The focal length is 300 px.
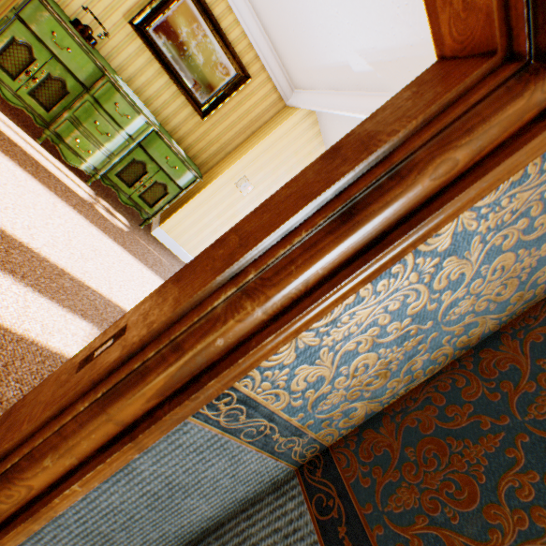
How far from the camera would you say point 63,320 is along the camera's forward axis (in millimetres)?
2239

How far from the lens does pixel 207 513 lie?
1212 millimetres

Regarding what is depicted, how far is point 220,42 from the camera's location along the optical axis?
4383 mm

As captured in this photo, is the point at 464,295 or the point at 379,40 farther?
the point at 379,40

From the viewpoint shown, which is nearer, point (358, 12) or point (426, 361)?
point (426, 361)

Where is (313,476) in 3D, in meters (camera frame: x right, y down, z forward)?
(0.16, 0.81, 1.17)

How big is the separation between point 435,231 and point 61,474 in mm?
1137

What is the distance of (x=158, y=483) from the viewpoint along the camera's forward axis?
1009 mm

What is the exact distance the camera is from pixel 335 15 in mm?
2698

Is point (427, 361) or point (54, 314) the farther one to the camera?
point (54, 314)

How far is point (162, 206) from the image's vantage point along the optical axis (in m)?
4.57

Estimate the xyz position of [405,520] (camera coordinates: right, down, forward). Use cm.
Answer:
(43, 79, 93)

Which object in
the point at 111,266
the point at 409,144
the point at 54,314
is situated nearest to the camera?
the point at 409,144

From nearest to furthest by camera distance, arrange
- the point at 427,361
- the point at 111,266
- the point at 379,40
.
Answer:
the point at 427,361
the point at 379,40
the point at 111,266

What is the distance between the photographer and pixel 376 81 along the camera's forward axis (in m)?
2.80

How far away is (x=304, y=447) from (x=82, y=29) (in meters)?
4.83

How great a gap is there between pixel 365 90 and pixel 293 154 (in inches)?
73.6

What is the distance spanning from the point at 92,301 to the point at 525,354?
294 cm

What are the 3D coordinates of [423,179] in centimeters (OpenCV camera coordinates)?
(33, -20, 65)

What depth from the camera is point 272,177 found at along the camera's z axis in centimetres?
492

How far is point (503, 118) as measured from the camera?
63 centimetres

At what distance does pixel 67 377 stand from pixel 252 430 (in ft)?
1.89

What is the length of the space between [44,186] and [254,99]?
10.7ft
